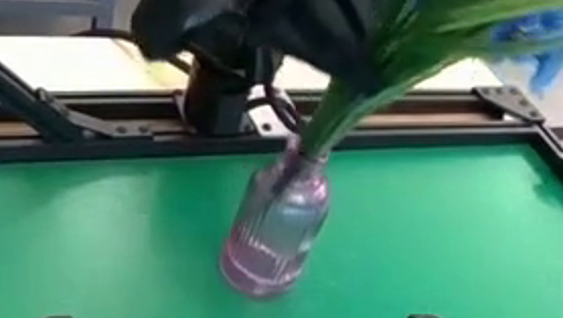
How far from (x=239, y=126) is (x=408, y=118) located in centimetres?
21.9

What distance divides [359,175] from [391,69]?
30.2 centimetres

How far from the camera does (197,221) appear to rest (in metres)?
0.546

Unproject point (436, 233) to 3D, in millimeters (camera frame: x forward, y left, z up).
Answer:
(626, -140, -70)

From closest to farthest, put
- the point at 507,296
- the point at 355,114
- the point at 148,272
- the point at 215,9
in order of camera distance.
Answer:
1. the point at 215,9
2. the point at 355,114
3. the point at 148,272
4. the point at 507,296

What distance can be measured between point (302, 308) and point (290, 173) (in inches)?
4.96

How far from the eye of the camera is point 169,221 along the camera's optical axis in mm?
537

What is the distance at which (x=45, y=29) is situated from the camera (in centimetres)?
193.2

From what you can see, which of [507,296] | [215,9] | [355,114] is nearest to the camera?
[215,9]

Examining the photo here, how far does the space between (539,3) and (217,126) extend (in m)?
0.348

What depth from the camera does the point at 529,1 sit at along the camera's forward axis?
0.971ft

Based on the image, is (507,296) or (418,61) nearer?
(418,61)

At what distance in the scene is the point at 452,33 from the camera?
0.330 m

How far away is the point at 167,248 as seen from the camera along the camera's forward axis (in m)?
0.515

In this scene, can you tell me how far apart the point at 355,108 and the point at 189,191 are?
8.73 inches

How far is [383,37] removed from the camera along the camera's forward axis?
35.8 centimetres

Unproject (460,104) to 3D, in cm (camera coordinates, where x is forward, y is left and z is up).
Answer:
(78.6, -19.7, 5.9)

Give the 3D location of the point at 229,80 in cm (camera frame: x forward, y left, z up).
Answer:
(57.6, 4.6, 6.7)

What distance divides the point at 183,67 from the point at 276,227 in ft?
0.881

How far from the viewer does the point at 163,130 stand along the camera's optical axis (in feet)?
1.944

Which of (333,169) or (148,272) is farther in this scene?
(333,169)

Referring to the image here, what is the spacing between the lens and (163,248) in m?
0.514

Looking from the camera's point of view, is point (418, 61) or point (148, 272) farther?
point (148, 272)
